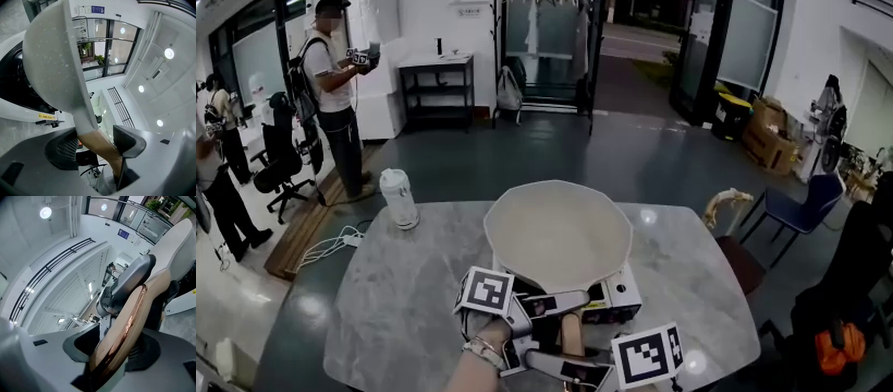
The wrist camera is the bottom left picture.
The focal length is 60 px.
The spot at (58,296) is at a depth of 2.26 meters.
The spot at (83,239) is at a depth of 2.66 meters.
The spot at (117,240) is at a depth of 2.00 meters.
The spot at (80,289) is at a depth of 3.60 meters.
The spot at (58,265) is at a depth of 2.05 meters.
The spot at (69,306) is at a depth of 3.54 meters.
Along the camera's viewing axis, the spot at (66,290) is 2.48 meters out.
